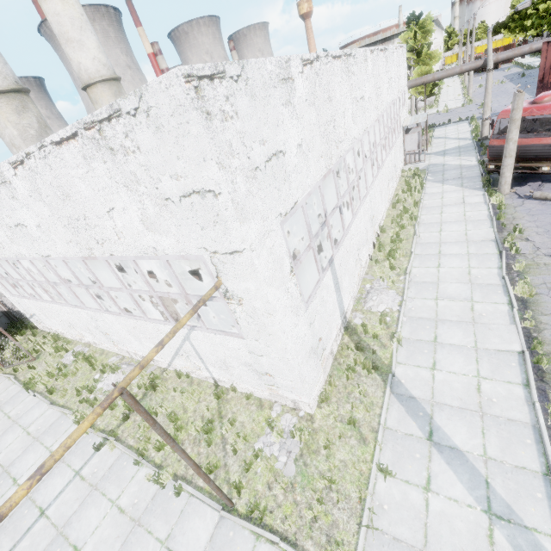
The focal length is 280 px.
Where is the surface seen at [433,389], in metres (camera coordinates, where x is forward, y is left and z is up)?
(7.21, -4.14, -2.99)

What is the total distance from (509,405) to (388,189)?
13268mm

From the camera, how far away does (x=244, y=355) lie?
289 inches

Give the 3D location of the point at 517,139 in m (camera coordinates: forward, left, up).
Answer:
(12.78, -11.24, 6.29)

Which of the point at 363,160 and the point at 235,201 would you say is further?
the point at 363,160

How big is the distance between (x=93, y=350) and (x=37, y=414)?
302cm

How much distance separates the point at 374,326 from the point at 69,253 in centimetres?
1007

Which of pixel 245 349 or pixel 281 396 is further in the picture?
pixel 281 396

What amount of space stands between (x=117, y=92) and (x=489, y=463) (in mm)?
28986

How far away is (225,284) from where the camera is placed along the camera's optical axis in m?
5.82

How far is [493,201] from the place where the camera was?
13836 millimetres

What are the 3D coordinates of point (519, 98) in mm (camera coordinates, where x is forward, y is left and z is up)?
(11742, -10403, 7541)

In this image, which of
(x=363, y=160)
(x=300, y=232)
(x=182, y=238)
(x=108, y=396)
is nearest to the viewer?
(x=108, y=396)

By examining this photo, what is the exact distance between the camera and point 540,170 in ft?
42.3

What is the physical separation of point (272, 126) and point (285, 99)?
919 mm

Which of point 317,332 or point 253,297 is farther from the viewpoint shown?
point 317,332

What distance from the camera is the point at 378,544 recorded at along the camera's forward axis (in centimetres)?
518

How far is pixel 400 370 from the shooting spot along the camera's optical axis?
7.91m

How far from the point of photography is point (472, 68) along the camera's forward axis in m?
21.3

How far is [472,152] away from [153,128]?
79.2 ft

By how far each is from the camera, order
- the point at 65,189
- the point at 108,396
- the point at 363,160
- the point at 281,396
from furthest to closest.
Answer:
the point at 363,160
the point at 281,396
the point at 65,189
the point at 108,396

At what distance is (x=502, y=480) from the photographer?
540cm

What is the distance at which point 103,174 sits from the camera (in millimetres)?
5426
